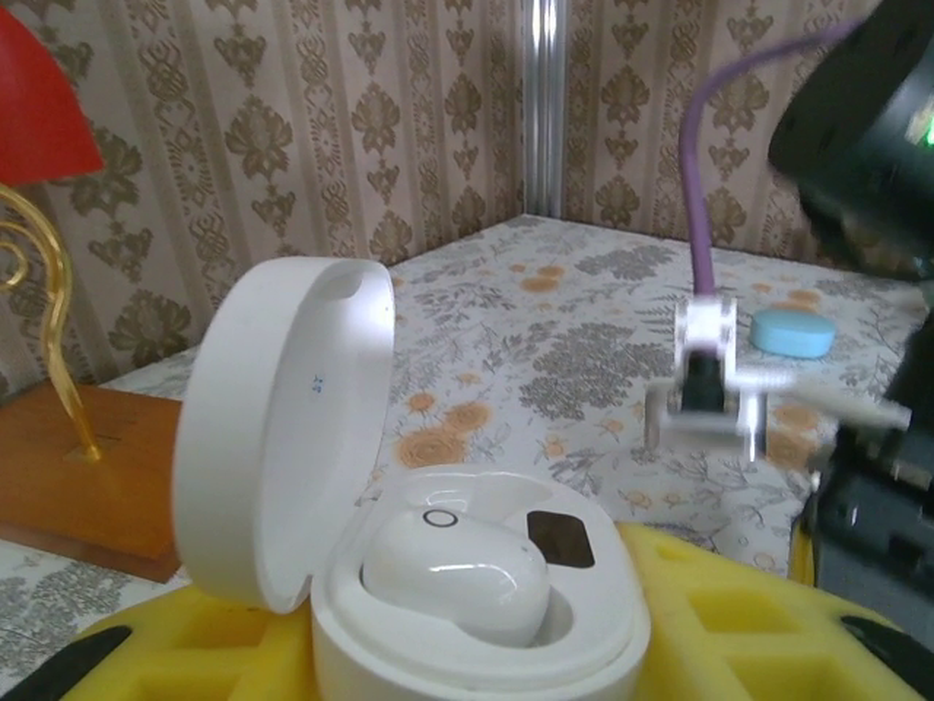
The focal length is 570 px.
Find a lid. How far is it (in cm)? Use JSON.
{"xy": [254, 402], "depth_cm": 4.9}
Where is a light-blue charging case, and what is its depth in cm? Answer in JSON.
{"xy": [782, 332], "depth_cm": 43.7}
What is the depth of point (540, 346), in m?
0.477
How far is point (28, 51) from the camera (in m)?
0.325
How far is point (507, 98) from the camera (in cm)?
76.1
